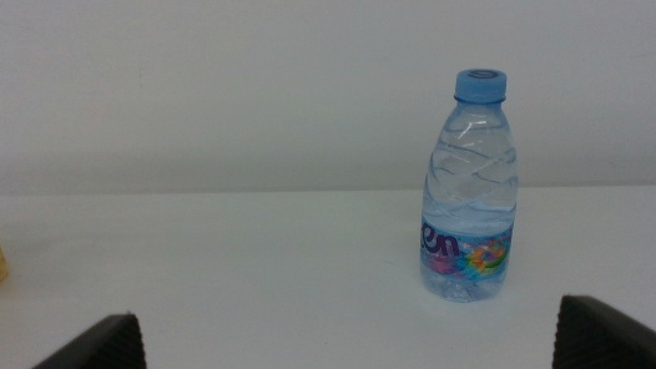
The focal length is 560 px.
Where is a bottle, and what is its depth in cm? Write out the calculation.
Position in the image: (470, 180)
Endpoints: (425, 183), (517, 188)
Span in the image = sqrt((517 - 425)**2 + (188 - 183)**2) = 92 px
Physical span ~ 6.1 cm
Distance = focal length * physical span / span in the image = 560 * 6.1 / 92 = 37.1 cm
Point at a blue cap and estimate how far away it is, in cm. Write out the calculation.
Position in the image: (482, 82)
Endpoints: (457, 86), (505, 86)
Span in the image = 505 - 457 = 48 px
Physical span ~ 3.0 cm
Distance = focal length * physical span / span in the image = 560 * 3.0 / 48 = 35.0 cm
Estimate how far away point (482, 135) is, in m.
0.366
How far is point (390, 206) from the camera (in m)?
0.577
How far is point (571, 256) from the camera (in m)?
0.481
